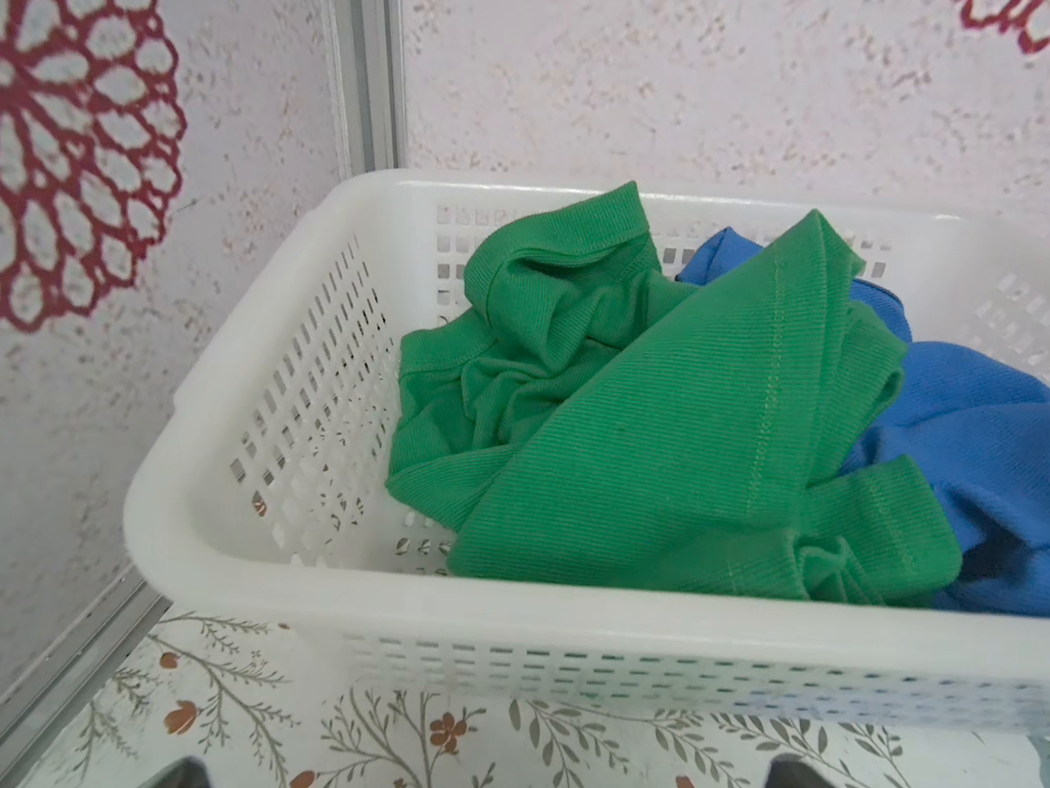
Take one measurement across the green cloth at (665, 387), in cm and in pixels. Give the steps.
True size: about 23.2 cm
Edge pixels: (401, 370), (889, 403)
Size in pixels = sqrt((889 - 401)^2 + (403 - 370)^2) = 489 px
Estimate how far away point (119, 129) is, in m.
0.26
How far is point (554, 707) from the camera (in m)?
0.22
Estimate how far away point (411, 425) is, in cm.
31.1
